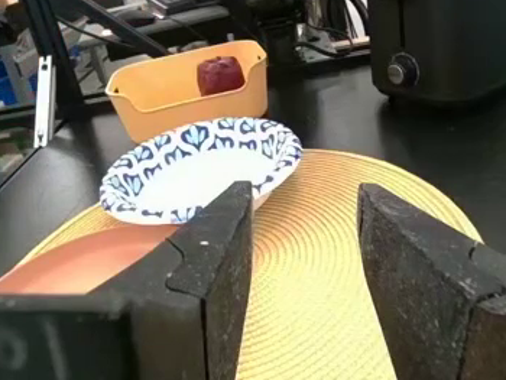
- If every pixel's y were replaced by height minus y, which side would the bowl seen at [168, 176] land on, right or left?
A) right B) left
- B)
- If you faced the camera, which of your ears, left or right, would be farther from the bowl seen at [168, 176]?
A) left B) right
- A)
